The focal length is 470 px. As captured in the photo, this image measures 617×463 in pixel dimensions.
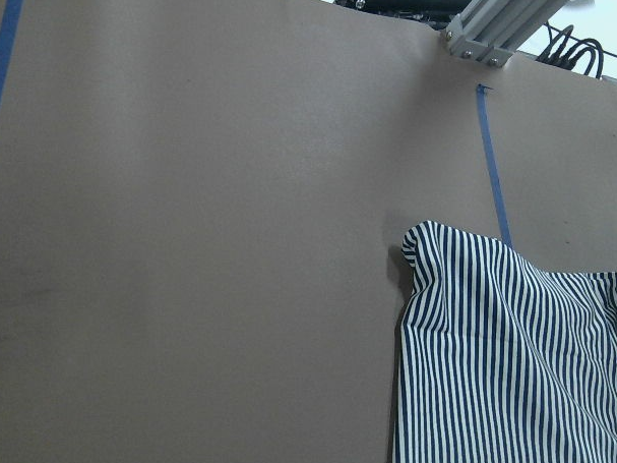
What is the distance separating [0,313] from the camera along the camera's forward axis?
0.261m

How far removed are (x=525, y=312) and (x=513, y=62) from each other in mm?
280

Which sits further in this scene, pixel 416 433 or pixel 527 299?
pixel 527 299

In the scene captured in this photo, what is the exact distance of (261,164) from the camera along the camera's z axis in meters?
0.354

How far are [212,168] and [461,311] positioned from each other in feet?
0.703

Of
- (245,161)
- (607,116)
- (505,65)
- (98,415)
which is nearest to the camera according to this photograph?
(98,415)

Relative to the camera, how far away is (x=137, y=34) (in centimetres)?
35.6

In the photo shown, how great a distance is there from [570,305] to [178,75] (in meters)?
0.367

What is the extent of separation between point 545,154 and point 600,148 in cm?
8.7

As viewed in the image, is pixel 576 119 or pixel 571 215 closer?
pixel 571 215

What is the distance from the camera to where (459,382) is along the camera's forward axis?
1.131 ft

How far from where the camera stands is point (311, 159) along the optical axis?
371 millimetres

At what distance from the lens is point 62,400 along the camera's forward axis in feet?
0.843

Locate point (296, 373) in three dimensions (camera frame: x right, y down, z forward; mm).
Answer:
(-8, 93, 307)

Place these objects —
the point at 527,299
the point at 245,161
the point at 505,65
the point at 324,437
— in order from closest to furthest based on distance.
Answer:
the point at 324,437 → the point at 245,161 → the point at 527,299 → the point at 505,65

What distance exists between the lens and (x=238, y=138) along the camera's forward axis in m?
0.355

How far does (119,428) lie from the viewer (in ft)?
0.859

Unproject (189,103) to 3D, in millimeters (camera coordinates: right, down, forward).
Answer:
(-88, -95, 351)

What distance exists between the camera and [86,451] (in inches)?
9.94

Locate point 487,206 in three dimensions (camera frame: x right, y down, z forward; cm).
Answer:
(15.9, -2.3, 42.0)

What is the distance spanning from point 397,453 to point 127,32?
355mm

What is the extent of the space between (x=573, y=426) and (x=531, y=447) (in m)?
0.040
